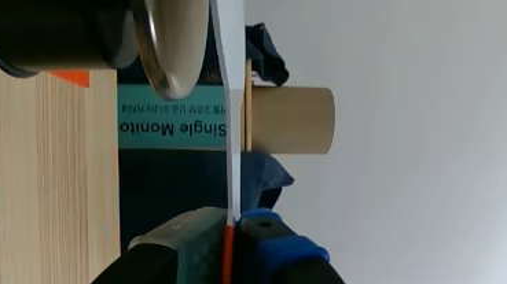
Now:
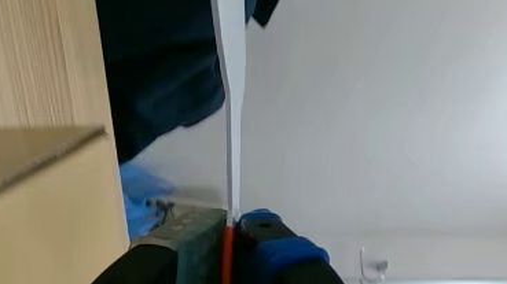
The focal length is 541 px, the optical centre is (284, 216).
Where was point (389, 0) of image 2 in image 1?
[379, 191]
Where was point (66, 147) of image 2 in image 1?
out of view
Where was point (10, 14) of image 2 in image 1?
[50, 217]
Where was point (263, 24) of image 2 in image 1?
hidden
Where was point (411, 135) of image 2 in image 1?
out of view
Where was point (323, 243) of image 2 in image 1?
out of view
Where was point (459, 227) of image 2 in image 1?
out of view
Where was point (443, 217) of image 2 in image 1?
out of view
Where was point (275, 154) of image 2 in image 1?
out of view
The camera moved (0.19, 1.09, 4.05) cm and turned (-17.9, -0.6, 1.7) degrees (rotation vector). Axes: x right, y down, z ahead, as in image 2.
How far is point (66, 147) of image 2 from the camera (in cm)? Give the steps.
Same point in image 1: out of view, so can't triangulate
Depth by eye ≈ 16.9 cm
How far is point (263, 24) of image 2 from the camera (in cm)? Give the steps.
Same point in image 1: hidden, so can't triangulate
Depth by eye ≈ 64.8 cm
